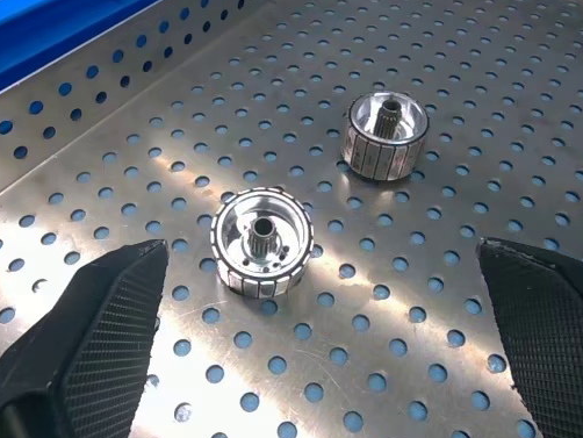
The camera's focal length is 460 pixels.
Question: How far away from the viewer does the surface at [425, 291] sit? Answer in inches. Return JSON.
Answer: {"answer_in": 8.0}

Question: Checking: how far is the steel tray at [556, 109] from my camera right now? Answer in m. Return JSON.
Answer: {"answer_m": 0.278}

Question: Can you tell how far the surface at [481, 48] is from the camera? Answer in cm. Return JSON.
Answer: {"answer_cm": 31.1}

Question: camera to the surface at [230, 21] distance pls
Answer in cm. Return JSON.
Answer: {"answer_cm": 30.2}

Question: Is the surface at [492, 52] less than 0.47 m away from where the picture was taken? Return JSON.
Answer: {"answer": true}

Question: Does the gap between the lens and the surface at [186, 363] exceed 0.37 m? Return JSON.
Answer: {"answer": false}

